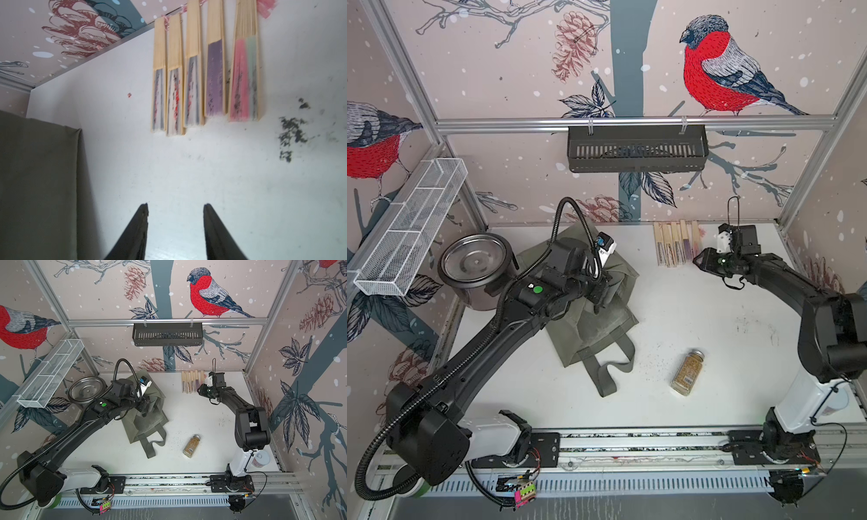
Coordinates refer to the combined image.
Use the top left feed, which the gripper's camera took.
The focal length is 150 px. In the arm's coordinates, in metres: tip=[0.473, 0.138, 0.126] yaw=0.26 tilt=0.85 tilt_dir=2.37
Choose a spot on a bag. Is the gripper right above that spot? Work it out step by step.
Bag: pixel (20, 180)
Going straight down, the gripper lands at: (219, 190)
Offset right in the image ≈ -0.289 m
Offset up in the image ≈ 0.004 m
Image right, in the arm's axes = (cos(yaw), sin(yaw)) = (cos(0.26), sin(0.26)) = (0.966, 0.257)
Image up, in the arm's axes = (-sin(yaw), cos(yaw)) = (-0.257, 0.966)
Move = offset right · image right + offset up · image up = -0.289 · (0.966, 0.257) + 0.004 · (-0.257, 0.966) = (-0.280, -0.070) m
New position = tip + move = (0.473, 0.138) + (-0.280, -0.070) = (0.193, 0.068) m
Distance to move = √((-0.280)² + (-0.070)²) = 0.289 m
Lined up (within 0.02 m)? 0.289 ≥ 0.02, so no
